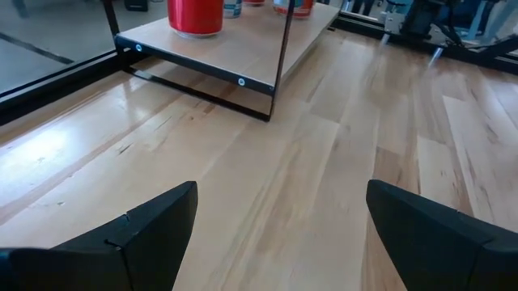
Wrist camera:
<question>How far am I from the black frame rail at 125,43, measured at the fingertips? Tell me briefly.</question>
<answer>Something like 28.7cm.</answer>
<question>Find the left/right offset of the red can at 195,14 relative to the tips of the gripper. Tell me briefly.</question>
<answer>8.6cm to the left to line up with the red can at 195,14.</answer>
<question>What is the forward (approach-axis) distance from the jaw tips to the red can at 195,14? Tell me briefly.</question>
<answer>Roughly 23.5cm.</answer>
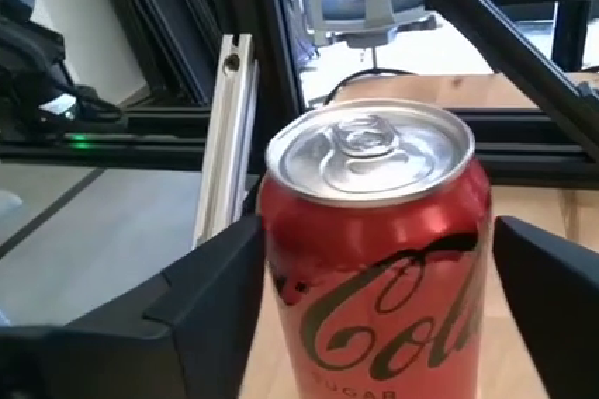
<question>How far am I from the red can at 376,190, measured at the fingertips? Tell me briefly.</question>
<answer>Something like 1.8cm.</answer>
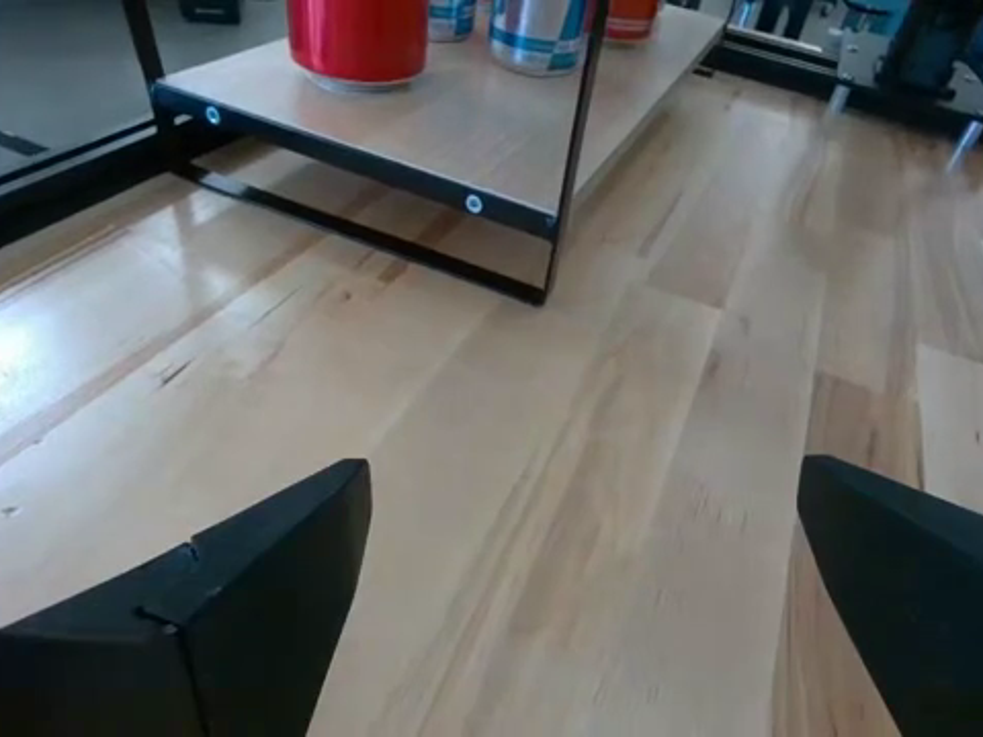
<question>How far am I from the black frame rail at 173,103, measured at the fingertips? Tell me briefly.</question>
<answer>Something like 29.1cm.</answer>
